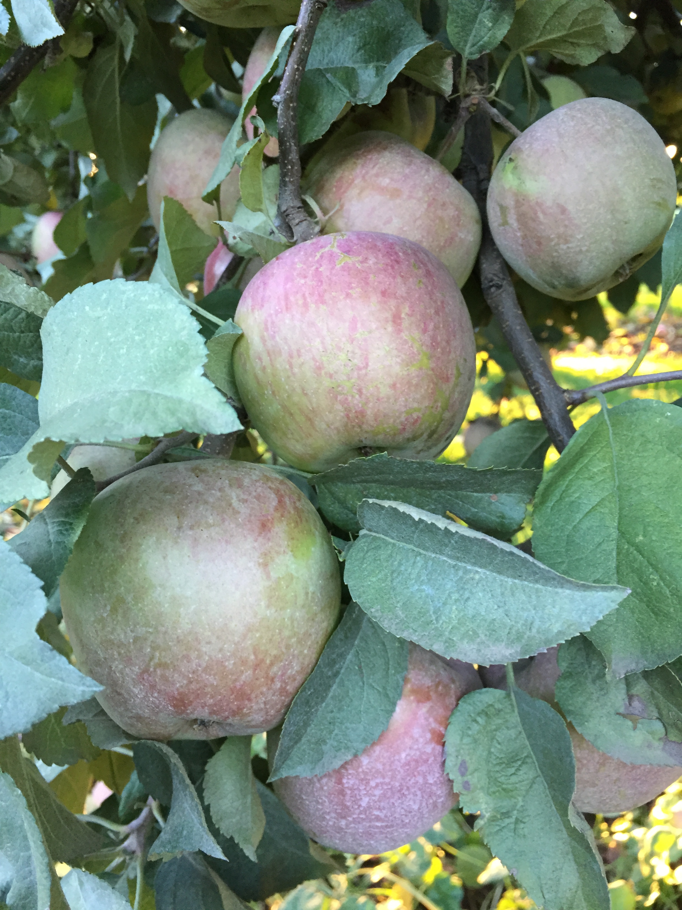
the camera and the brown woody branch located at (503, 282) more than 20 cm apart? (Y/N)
Y.
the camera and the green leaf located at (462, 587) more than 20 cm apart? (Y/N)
Y.
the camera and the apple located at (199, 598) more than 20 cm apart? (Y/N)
Y.
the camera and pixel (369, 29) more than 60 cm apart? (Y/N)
N.
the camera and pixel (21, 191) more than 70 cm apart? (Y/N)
N.
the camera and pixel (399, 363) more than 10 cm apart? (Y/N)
Y.
